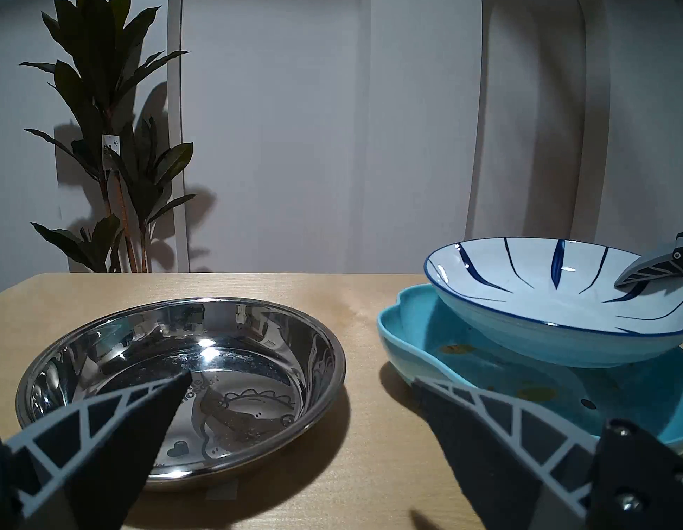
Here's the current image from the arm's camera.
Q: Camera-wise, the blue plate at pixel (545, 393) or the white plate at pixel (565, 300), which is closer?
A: blue plate
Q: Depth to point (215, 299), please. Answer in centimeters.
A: 27.7
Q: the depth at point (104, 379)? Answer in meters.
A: 0.214
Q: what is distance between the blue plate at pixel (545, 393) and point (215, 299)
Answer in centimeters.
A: 25.7
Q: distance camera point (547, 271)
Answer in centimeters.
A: 33.0
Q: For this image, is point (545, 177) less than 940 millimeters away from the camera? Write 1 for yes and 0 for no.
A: 0
